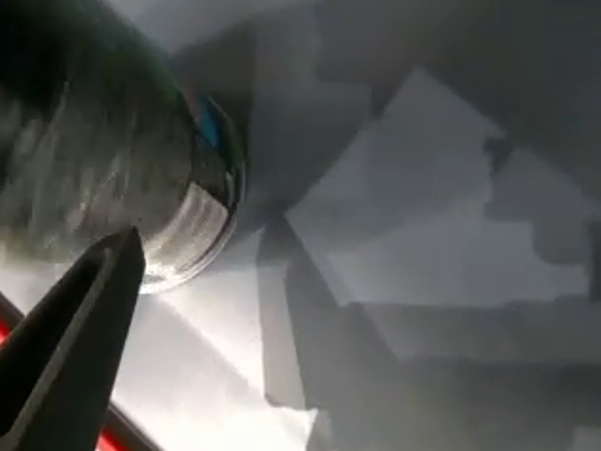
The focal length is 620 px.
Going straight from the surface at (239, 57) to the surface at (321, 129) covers 0.039 m.
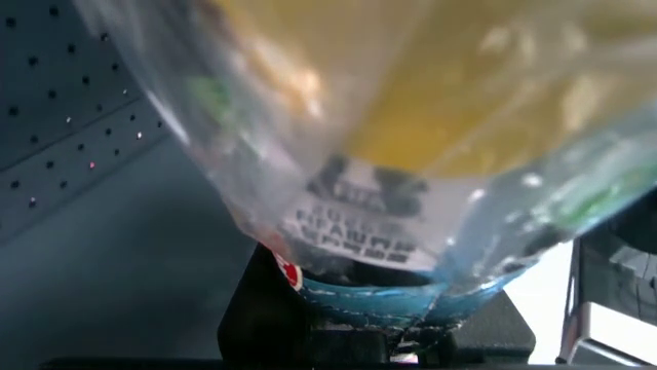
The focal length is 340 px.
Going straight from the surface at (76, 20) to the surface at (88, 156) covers 0.109 m.
